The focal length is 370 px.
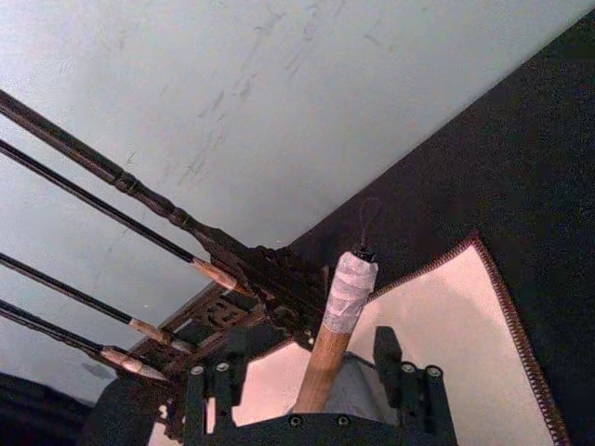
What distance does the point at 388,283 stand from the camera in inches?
11.65

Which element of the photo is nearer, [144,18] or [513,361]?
[513,361]

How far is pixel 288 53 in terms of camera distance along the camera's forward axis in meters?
0.33

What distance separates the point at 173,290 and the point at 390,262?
40.0cm

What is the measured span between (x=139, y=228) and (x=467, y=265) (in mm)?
222

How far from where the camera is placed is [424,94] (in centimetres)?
34.3

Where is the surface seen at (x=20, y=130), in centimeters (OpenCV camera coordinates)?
(-31.0, -10.5, 40.9)

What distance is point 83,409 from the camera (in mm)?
941

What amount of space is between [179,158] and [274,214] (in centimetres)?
13.0

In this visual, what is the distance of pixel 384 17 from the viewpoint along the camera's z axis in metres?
0.30

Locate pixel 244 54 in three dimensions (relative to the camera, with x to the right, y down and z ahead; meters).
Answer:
(-0.046, -0.154, 0.333)

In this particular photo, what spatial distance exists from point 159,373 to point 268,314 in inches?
8.30

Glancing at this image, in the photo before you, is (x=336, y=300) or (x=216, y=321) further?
(x=216, y=321)

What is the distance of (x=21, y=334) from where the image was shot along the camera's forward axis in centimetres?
73.3

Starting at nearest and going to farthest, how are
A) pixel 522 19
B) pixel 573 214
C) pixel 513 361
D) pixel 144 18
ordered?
pixel 513 361, pixel 573 214, pixel 522 19, pixel 144 18

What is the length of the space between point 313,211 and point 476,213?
0.707ft

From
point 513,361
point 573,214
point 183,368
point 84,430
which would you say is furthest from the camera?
point 84,430

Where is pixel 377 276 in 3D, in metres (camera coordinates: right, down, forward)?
(0.070, 0.045, 0.312)

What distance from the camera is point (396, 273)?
0.30m

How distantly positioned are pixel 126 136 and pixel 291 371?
11.89 inches

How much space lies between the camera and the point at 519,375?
7.17 inches

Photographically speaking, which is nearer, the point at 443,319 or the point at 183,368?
the point at 443,319

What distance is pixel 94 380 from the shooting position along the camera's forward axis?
33.76 inches
